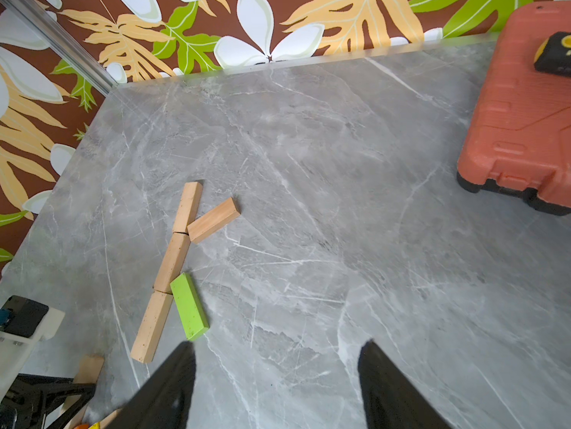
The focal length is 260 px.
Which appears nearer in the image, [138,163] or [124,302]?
[124,302]

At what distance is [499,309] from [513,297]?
0.050 feet

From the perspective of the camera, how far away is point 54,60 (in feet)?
1.849

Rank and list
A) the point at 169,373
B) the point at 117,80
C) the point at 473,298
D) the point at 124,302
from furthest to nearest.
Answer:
the point at 117,80, the point at 124,302, the point at 473,298, the point at 169,373

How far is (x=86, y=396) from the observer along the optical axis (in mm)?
312

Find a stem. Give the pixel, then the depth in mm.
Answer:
[173, 261], 345 mm

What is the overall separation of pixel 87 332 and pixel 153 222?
169 mm

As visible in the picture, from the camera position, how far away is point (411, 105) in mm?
334

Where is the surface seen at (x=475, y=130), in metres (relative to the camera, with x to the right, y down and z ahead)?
(0.171, -0.072, 0.241)

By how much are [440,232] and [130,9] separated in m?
0.618

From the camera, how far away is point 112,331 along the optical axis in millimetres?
354

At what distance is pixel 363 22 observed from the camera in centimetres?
39.0

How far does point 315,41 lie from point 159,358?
0.497 meters

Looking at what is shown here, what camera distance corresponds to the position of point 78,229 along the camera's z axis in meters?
0.462

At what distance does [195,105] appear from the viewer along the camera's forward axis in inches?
19.08

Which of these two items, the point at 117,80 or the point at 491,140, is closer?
the point at 491,140

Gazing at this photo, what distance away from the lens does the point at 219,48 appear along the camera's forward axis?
0.493m

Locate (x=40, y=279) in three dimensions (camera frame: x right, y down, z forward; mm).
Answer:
(-437, 107, 445)

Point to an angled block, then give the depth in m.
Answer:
[214, 219], 0.351 m
